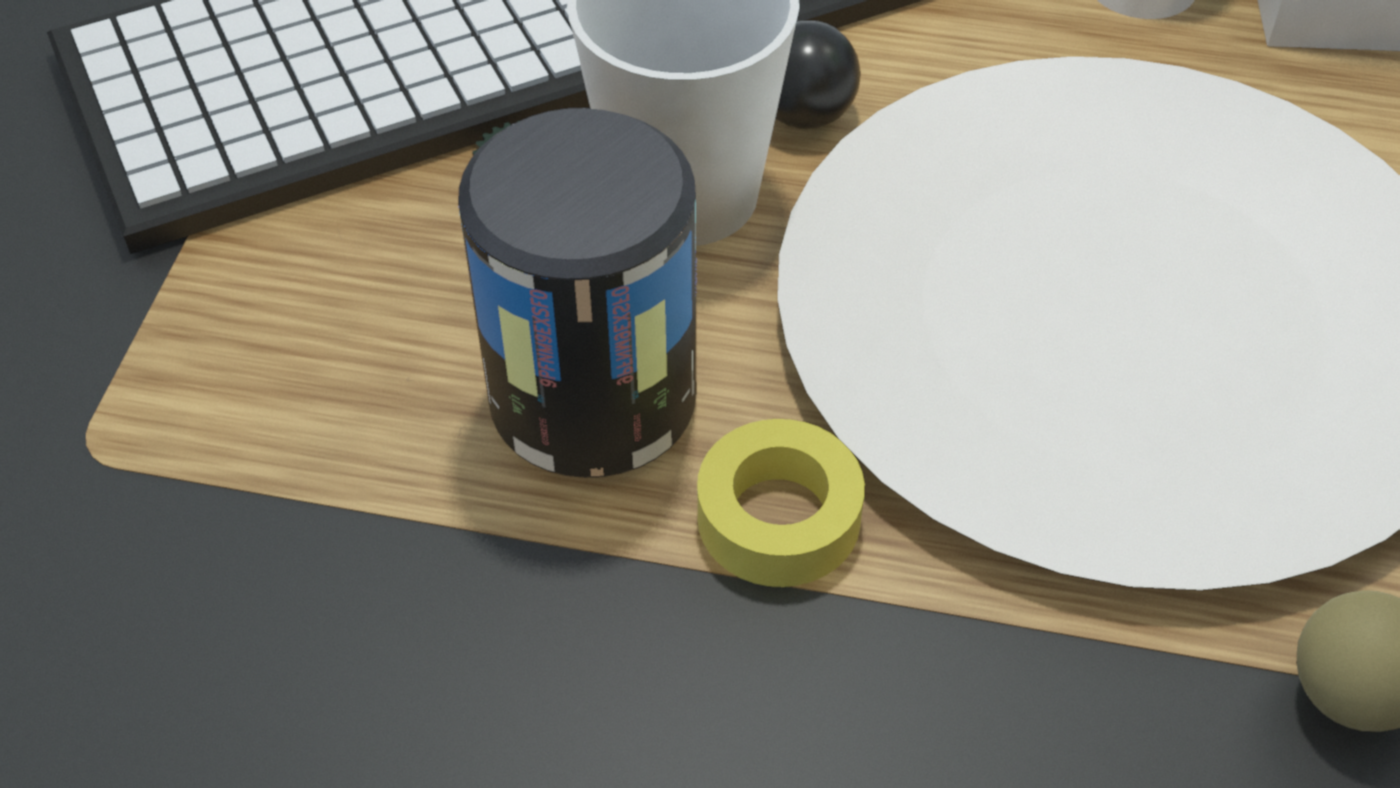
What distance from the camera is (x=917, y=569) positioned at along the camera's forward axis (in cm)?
59.1

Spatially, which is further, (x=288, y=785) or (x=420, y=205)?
(x=420, y=205)

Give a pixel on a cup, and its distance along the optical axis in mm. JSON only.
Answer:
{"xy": [694, 104], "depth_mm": 611}

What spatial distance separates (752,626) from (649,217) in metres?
0.139

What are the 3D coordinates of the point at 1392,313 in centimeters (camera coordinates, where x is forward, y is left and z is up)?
(64.7, -25.3, 2.9)

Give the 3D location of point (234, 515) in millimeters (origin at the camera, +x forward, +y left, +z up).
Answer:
(606, 159, -41)

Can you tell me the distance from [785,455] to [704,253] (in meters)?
0.111

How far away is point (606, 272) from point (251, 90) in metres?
0.254

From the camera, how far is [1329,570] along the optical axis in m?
0.591

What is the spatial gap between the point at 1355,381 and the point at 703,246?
0.798ft

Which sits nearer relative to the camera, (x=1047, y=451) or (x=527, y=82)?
(x=1047, y=451)

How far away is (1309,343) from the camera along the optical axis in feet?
2.122

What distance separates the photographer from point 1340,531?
0.583 m

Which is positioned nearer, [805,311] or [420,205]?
[805,311]

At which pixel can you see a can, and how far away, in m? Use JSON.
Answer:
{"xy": [584, 288], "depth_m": 0.533}

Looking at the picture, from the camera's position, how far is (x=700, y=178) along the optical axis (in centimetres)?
64.7

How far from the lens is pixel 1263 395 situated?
24.87 inches

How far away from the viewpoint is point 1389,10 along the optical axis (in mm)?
735

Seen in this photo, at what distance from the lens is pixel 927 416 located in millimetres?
618
